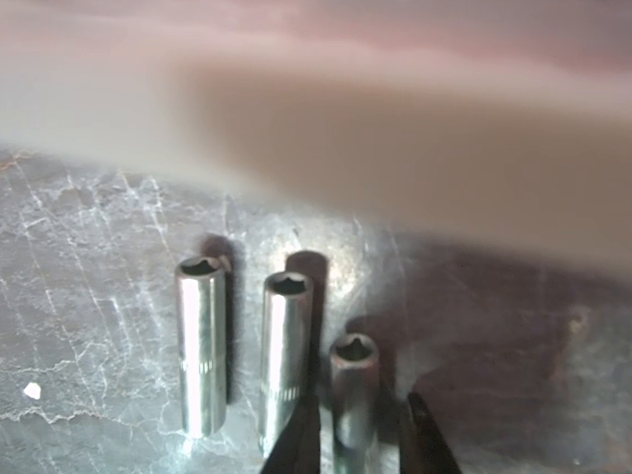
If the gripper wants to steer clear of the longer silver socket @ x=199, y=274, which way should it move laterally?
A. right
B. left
A

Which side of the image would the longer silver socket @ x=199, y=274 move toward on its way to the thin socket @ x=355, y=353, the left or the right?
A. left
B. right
B

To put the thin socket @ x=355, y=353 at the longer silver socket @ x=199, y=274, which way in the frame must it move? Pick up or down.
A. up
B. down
A

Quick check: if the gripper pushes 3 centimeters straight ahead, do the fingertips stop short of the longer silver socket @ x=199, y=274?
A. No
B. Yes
A

